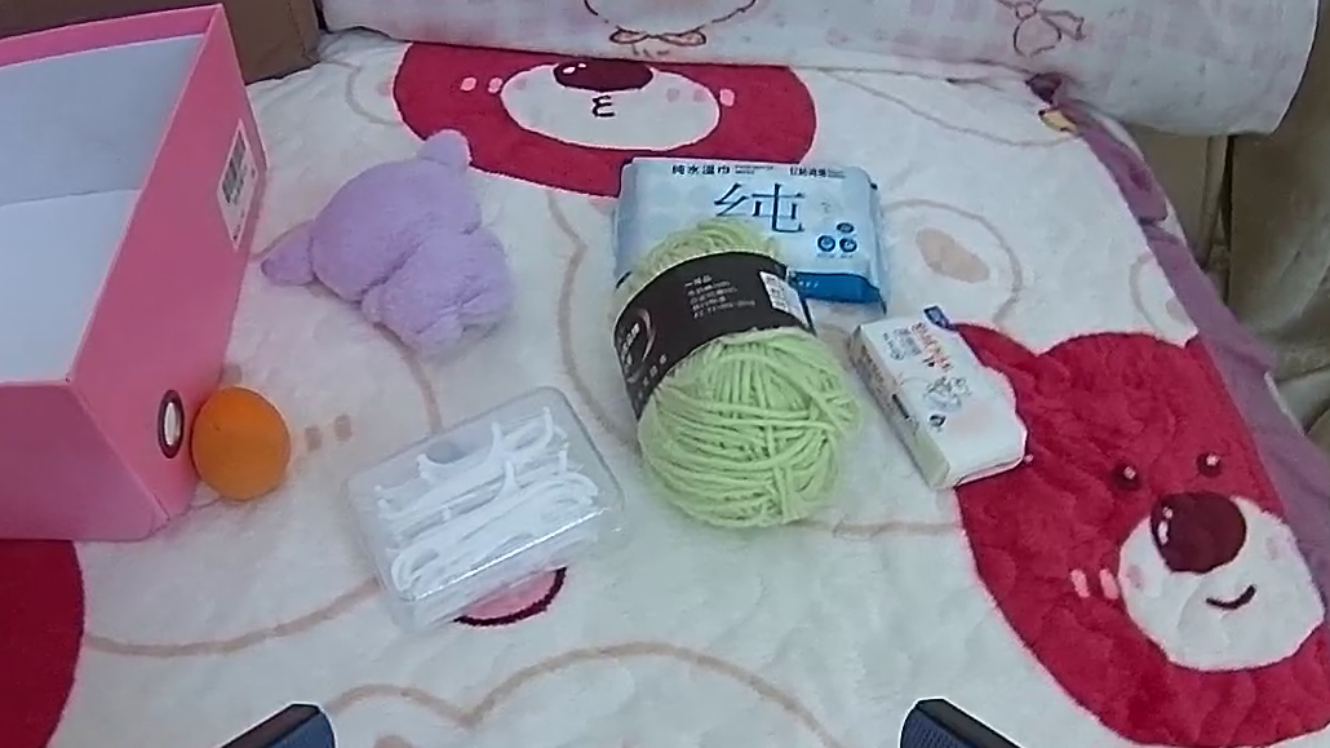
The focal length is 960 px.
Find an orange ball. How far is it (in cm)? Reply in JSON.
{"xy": [239, 446], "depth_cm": 34.4}
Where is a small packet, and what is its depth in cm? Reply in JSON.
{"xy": [820, 212], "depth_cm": 41.6}
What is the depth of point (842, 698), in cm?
32.1
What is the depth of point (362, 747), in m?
0.311
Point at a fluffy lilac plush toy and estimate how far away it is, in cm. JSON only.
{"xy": [404, 247], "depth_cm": 38.0}
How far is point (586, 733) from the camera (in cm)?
31.4
